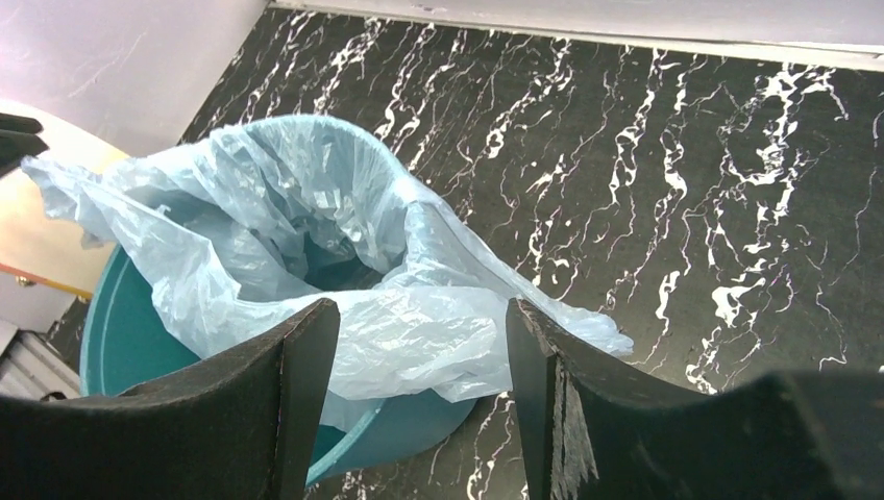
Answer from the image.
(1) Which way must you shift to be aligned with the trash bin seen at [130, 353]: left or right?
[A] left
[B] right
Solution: [A]
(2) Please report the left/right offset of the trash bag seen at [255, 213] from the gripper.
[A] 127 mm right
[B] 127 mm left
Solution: [B]
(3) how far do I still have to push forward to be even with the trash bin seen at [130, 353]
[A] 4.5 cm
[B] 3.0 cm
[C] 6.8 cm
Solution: [C]
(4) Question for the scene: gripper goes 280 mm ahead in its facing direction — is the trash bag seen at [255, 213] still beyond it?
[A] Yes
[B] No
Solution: [B]
